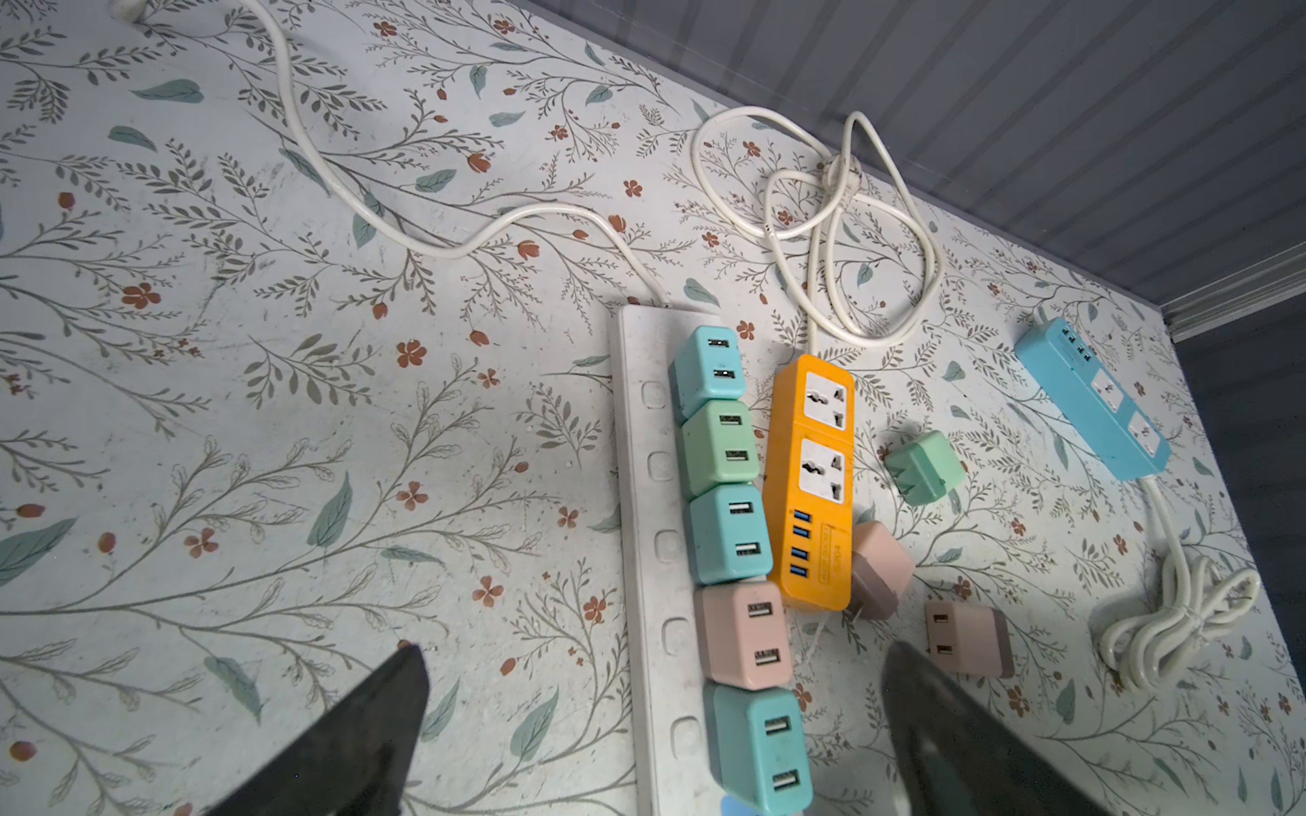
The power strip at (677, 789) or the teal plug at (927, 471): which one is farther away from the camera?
The teal plug.

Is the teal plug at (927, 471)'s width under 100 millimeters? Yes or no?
Yes.

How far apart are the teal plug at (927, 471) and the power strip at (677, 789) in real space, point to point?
10.2 inches.

